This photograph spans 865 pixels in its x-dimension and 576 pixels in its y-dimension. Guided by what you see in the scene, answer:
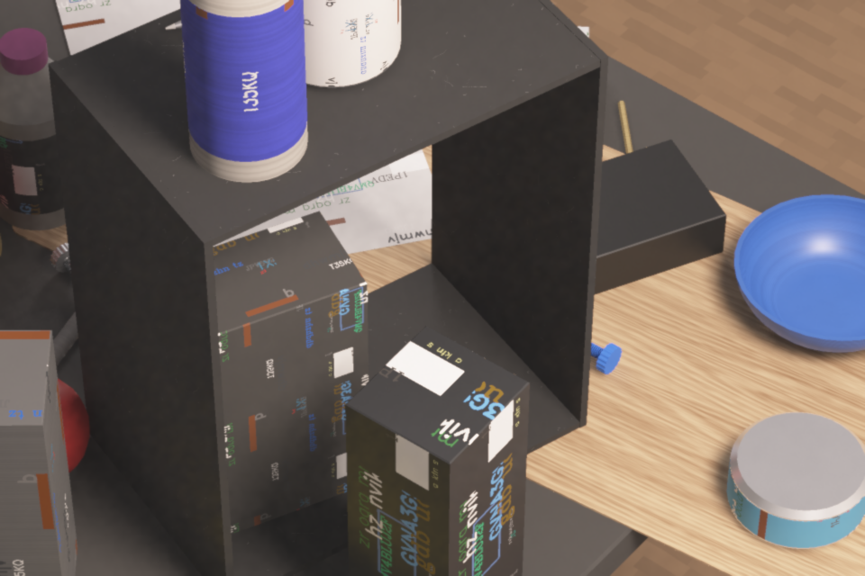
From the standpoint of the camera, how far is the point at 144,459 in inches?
76.01

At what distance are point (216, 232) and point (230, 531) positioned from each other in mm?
238

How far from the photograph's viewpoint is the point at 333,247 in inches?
73.31

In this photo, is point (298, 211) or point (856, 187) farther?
point (856, 187)

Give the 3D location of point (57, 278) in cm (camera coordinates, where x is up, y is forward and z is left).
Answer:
(0.6, 209.8, 24.1)

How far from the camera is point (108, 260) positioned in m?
1.834

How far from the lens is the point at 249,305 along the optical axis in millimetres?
1831

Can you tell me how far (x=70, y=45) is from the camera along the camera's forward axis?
224.8cm

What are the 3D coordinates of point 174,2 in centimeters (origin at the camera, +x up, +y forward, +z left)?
(20.0, 227.9, 18.0)

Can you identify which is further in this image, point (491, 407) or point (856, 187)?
point (856, 187)

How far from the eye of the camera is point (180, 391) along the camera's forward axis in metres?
1.821

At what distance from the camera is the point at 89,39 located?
88.68 inches

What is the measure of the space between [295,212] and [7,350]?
1.250 ft

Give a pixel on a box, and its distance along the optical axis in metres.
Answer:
(653, 216), 2.087 metres

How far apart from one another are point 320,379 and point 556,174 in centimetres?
18.1

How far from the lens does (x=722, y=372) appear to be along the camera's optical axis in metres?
2.043

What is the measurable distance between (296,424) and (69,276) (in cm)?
26.6

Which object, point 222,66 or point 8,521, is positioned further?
point 8,521
